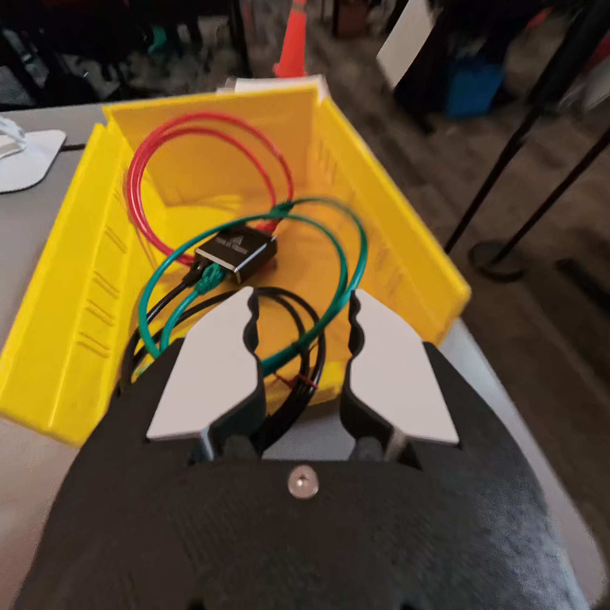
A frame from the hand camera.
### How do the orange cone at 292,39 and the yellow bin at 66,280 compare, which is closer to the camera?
It's the yellow bin.

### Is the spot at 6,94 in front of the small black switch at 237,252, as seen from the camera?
no

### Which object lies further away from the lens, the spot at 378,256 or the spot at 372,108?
That's the spot at 372,108.

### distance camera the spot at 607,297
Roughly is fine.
Maybe 106 cm.

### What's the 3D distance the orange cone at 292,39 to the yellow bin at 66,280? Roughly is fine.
Estimated: 306 cm.

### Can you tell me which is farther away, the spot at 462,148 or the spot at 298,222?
That's the spot at 462,148.

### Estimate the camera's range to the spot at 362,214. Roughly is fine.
21 cm from the camera.

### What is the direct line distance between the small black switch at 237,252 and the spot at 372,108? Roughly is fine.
Roughly 256 cm in a straight line.

